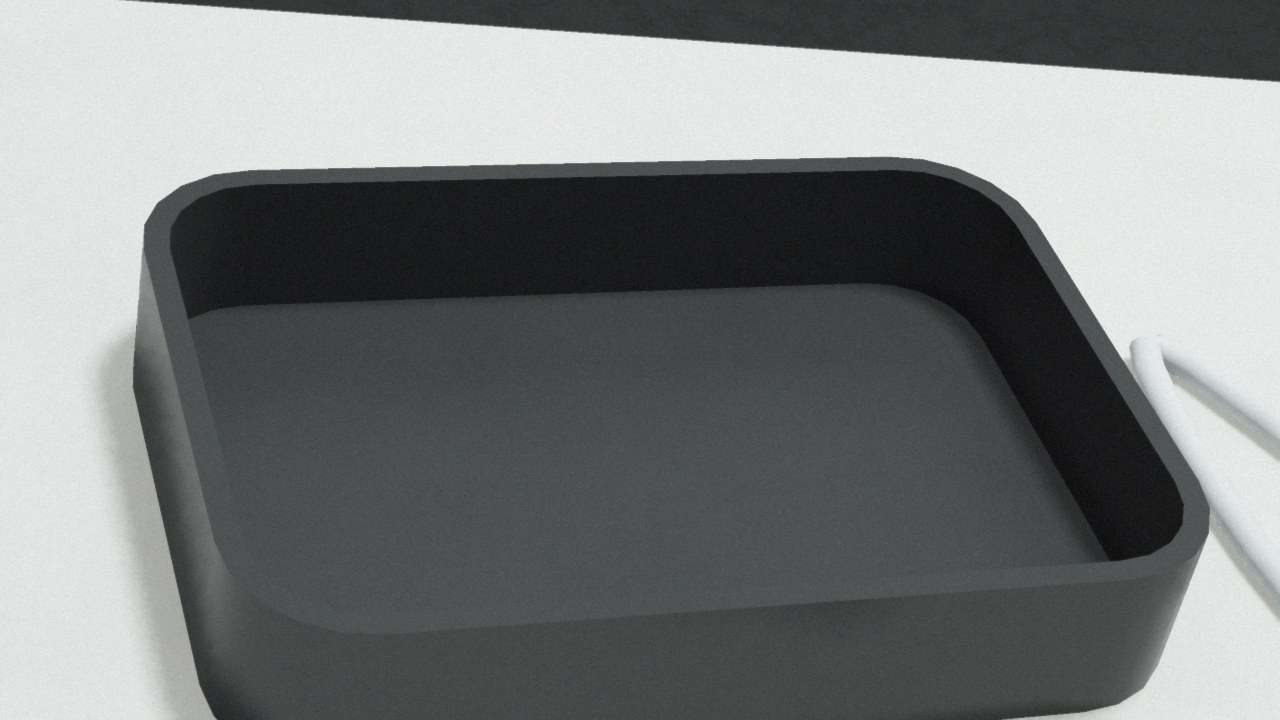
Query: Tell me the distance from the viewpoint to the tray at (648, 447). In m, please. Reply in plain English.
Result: Seen from the camera, the tray at (648, 447) lies at a depth of 0.461 m.
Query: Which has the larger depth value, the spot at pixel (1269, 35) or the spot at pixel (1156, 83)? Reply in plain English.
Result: Depth comparison of the spot at pixel (1269, 35) and the spot at pixel (1156, 83): the farther is the spot at pixel (1269, 35).
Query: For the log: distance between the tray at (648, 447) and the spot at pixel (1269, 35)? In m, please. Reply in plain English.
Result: The actual distance between the tray at (648, 447) and the spot at pixel (1269, 35) is close to 1.925 m.
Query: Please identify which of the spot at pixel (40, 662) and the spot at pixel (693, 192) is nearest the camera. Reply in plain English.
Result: Between the spot at pixel (40, 662) and the spot at pixel (693, 192), the one more in the foreground is the spot at pixel (40, 662).
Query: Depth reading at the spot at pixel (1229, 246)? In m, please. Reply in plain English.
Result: The spot at pixel (1229, 246) appears at a camera distance of 0.542 m.
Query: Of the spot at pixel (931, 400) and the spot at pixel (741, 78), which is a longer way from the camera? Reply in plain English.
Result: Comparing the spot at pixel (931, 400) with the spot at pixel (741, 78), the object at greater depth is the spot at pixel (741, 78).
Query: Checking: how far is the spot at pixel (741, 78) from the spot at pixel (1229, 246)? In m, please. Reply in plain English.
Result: The estimated distance from the spot at pixel (1229, 246) to the spot at pixel (741, 78) is 0.099 m.
